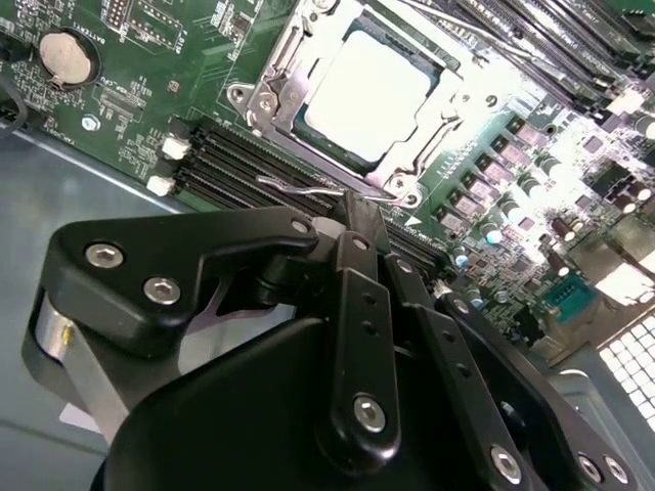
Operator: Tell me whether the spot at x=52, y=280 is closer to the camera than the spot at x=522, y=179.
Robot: yes
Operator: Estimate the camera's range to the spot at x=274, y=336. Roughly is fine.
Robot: 8 centimeters
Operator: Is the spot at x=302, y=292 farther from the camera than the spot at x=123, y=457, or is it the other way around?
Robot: the spot at x=302, y=292
